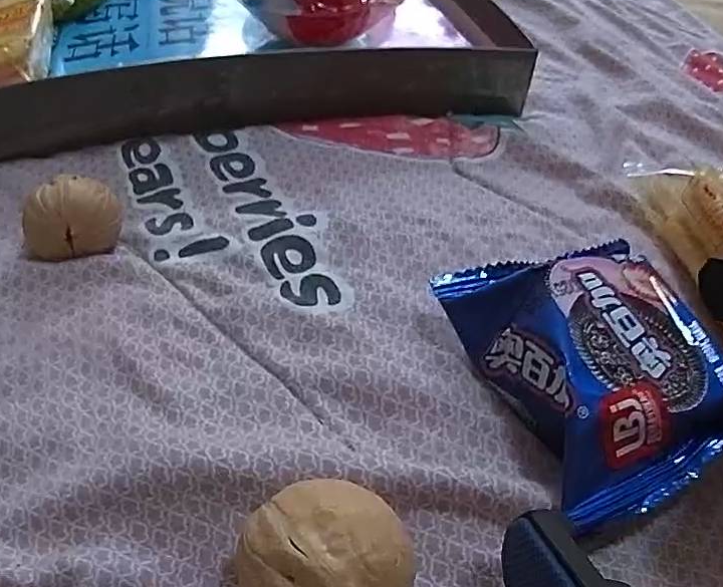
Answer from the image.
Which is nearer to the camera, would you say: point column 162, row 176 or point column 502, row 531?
point column 502, row 531

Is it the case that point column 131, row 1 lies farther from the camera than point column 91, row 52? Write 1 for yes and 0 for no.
1

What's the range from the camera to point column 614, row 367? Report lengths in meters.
roughly 0.139 m

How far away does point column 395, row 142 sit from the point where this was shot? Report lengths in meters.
roughly 0.248 m

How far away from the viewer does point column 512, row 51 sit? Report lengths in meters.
roughly 0.259 m

